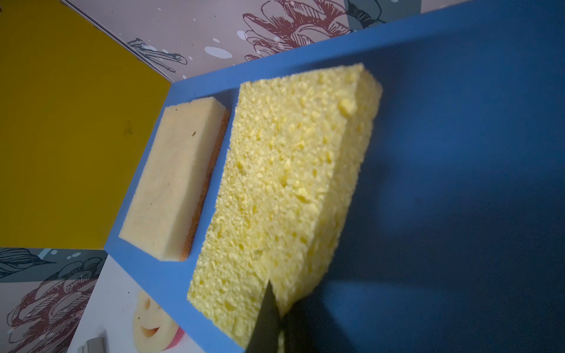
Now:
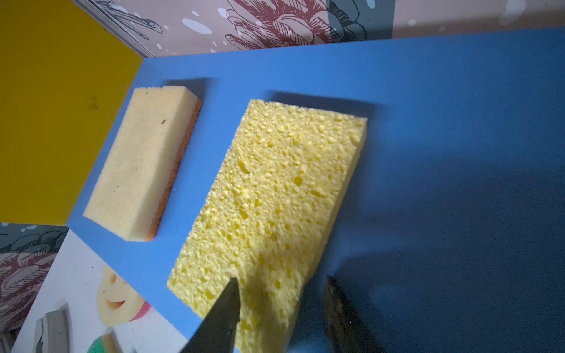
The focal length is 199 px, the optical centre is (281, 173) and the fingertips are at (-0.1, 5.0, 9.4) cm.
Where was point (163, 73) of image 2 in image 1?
[190, 92]
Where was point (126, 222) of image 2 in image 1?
[160, 240]
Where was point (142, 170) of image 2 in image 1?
[174, 185]
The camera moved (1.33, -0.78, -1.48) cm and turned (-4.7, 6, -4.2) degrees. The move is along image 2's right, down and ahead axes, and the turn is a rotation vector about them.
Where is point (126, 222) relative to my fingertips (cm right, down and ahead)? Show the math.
Match in image 1: (160, 240)
Lens distortion: small
With the camera's turn undone = (160, 240) rotated by (4.7, -6, 4.2) degrees = (128, 216)
Parallax in y = 216 - 222 = -6 px, too small to triangulate
Depth ≈ 14.4 cm
Right of the camera ≈ -11.3 cm
Down from the camera ≈ 3.3 cm
From the fingertips = (right, down, depth) - fingertips = (-11.3, 3.3, 14.4) - (-0.1, 5.0, 9.4) = (-11.2, -1.7, 5.0) cm
Would the fingertips close on that exact spot? no
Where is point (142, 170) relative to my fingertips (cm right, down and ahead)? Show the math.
Match in image 1: (174, 185)
Lens distortion: small, but non-square pixels can throw off triangulation
Depth ≈ 15.2 cm
Right of the camera = (x - centre x) · depth / focal length = (142 - 281) · 15.2 / 199 = -10.6 cm
Down from the camera = (y - centre y) · depth / focal length = (170 - 173) · 15.2 / 199 = -0.2 cm
From the fingertips = (right, down, depth) - fingertips = (-10.6, -0.2, 15.2) - (-0.1, 5.0, 9.4) = (-10.5, -5.2, 5.8) cm
Would the fingertips close on that exact spot? no
